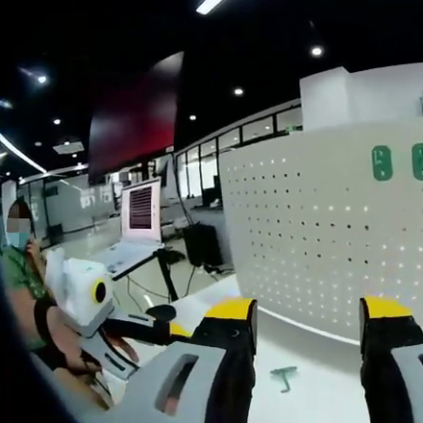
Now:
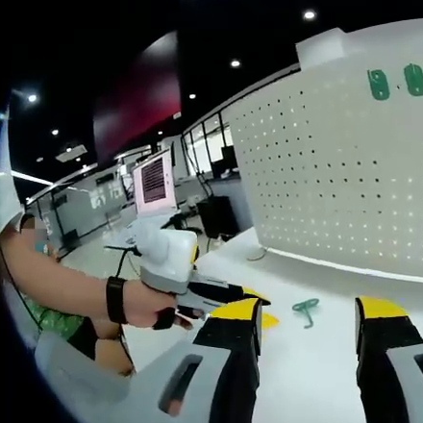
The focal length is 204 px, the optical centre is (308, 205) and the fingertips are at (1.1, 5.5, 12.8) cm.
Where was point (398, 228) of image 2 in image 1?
[384, 294]
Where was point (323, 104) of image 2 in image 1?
[320, 171]
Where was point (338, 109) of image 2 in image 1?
[337, 178]
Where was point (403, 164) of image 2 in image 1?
[397, 235]
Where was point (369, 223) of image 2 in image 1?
[354, 286]
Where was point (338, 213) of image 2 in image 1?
[323, 273]
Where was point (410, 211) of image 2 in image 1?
[399, 278]
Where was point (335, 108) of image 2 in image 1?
[332, 178]
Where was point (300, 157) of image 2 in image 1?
[290, 210]
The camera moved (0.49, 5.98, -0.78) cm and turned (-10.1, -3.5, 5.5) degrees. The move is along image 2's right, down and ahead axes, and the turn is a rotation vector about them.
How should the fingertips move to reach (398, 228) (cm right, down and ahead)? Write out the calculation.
In image 1: (384, 294)
Lens distortion: too large to triangulate
Depth: about 29.3 cm
Right of the camera: about 14.0 cm
Down from the camera: about 3.6 cm
From the fingertips = (right, down, depth) - fingertips = (14.0, 3.6, 29.3) - (1.1, 5.5, 12.8) = (12.9, -1.9, 16.5) cm
Is that point where the fingertips would close? no
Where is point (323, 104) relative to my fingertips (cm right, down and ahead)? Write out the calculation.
In image 1: (320, 171)
Lens distortion: too large to triangulate
Depth: about 28.8 cm
Right of the camera: about 2.4 cm
Down from the camera: about -15.7 cm
From the fingertips = (right, down, depth) - fingertips = (2.4, -15.7, 28.8) - (1.1, 5.5, 12.8) = (1.3, -21.2, 16.0) cm
Is that point where the fingertips would close? no
